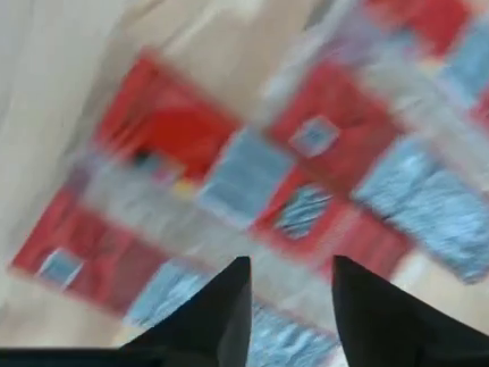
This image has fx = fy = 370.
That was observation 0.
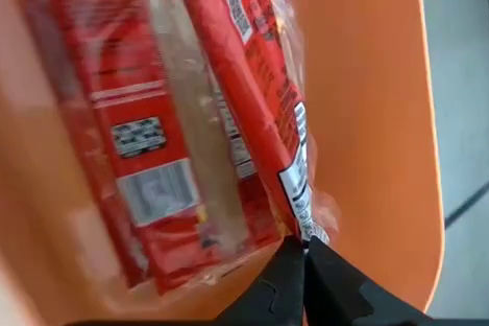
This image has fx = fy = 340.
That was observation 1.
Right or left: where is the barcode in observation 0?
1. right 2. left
2
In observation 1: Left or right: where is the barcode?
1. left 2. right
1
